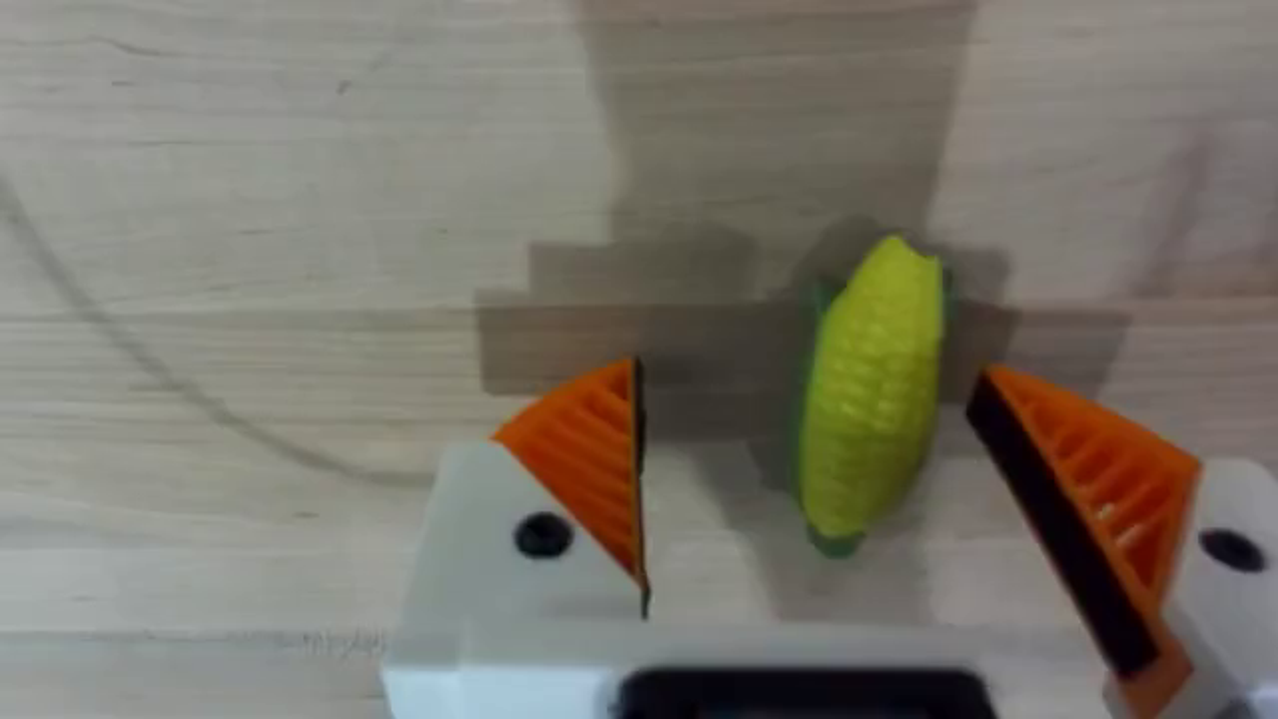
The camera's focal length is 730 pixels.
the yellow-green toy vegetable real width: 3.2 cm.
